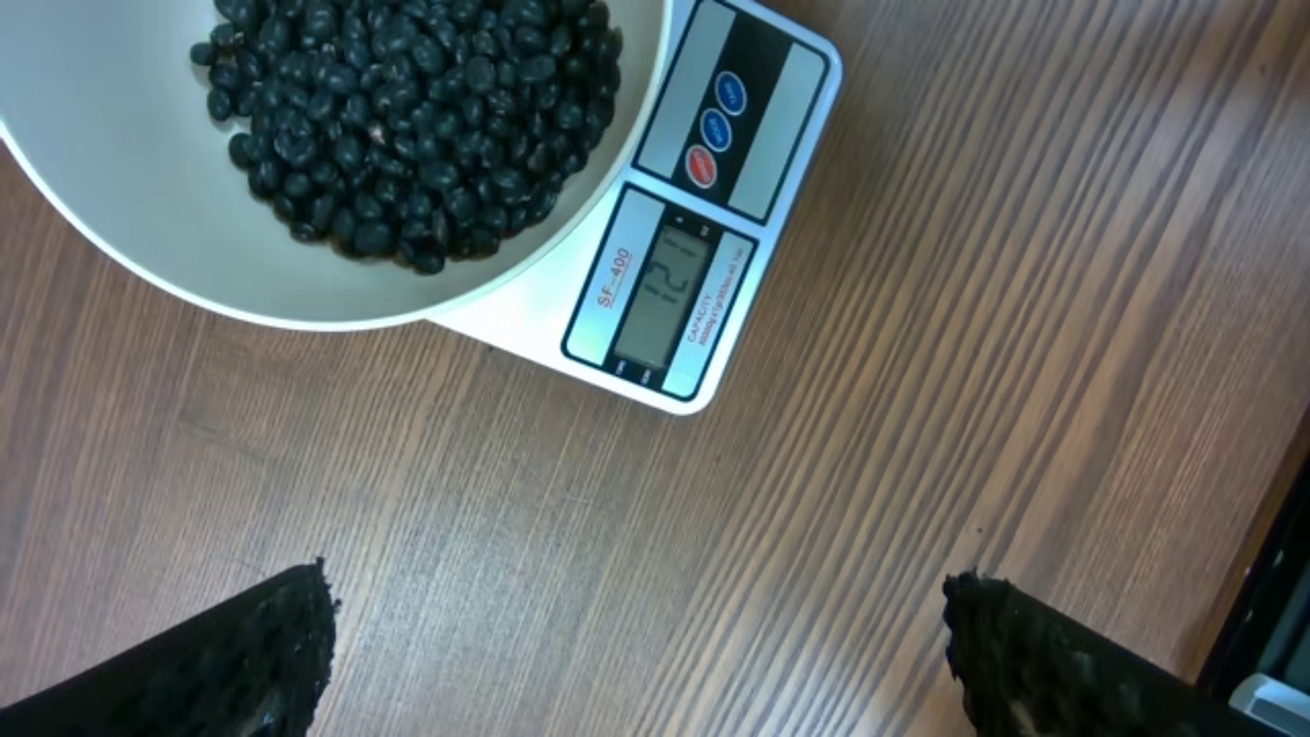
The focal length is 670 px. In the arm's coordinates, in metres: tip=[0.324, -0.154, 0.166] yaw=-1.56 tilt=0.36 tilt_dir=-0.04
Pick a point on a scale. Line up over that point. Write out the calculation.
Scale: pixel (625, 310)
Where the gripper would land: (645, 413)
Offset right in the image ≈ -0.009 m
Offset up in the image ≈ 0.042 m
Image right, in the arm's axes = (cos(yaw), sin(yaw)) = (cos(-1.56), sin(-1.56)) = (0.011, -1.000)
Image up, in the arm's axes = (-sin(yaw), cos(yaw)) = (1.000, 0.011)
Move = offset right × image right + offset up × image up = -0.009 × (0.011, -1.000) + 0.042 × (1.000, 0.011) = (0.042, 0.009) m
New position = tip + move = (0.324, -0.154) + (0.042, 0.009) = (0.366, -0.145) m
Length of the move = √(0.042² + 0.009²) = 0.043 m
Already lined up (within 0.02 m)? 0.043 ≥ 0.02, so no
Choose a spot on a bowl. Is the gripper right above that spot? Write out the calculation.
Bowl: pixel (115, 140)
Where the gripper would land: (645, 413)
Offset right in the image ≈ -0.146 m
Offset up in the image ≈ 0.088 m
Image right, in the arm's axes = (cos(yaw), sin(yaw)) = (cos(-1.56), sin(-1.56)) = (0.011, -1.000)
Image up, in the arm's axes = (-sin(yaw), cos(yaw)) = (1.000, 0.011)
Move = offset right × image right + offset up × image up = -0.146 × (0.011, -1.000) + 0.088 × (1.000, 0.011) = (0.086, 0.147) m
New position = tip + move = (0.324, -0.154) + (0.086, 0.147) = (0.410, -0.007) m
Length of the move = √(0.086² + 0.147²) = 0.170 m
Lined up (within 0.02 m)? 0.170 ≥ 0.02, so no
